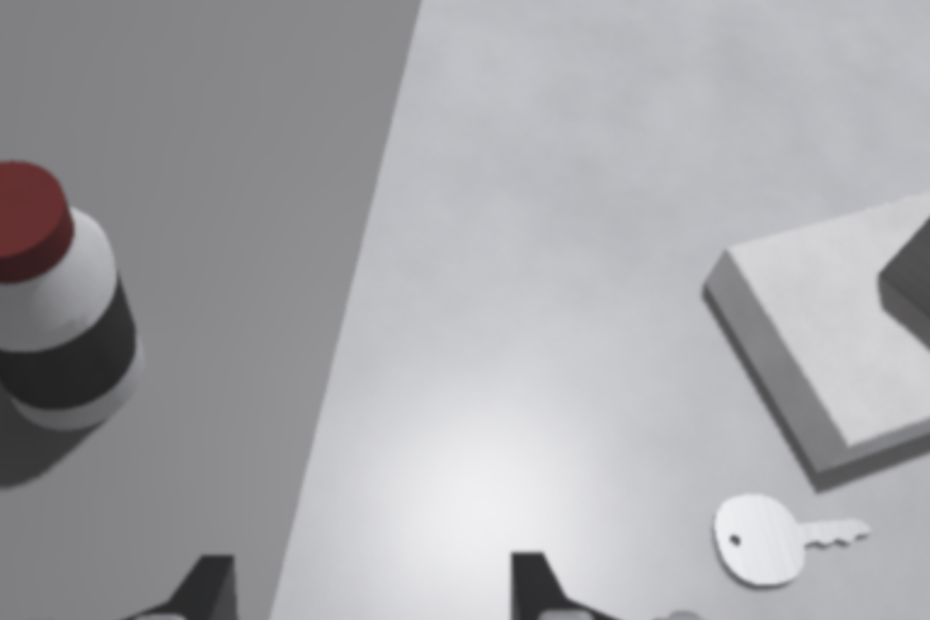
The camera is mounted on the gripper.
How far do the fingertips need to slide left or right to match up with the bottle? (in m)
left: 0.093 m
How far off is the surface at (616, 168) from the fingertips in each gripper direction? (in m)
right: 0.083 m, up: 0.029 m and forward: 0.251 m
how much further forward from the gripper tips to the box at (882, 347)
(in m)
0.176 m
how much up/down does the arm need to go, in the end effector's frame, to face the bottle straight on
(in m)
up: 0.016 m
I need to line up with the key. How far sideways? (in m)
right: 0.115 m
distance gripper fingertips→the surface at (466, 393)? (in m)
0.180 m
